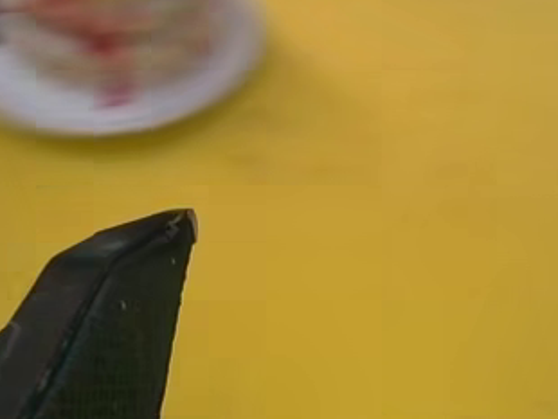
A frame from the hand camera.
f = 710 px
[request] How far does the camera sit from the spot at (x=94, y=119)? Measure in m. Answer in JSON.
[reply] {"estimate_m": 0.271}
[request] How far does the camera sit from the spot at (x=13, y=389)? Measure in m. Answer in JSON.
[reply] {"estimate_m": 0.066}
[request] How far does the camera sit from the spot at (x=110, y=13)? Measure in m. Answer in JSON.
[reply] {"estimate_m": 0.247}
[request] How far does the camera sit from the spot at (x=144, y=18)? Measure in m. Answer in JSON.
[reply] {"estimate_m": 0.249}
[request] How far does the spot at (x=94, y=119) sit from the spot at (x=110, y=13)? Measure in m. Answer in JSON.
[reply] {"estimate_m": 0.043}
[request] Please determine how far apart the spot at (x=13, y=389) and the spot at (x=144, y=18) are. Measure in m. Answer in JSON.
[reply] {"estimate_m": 0.203}
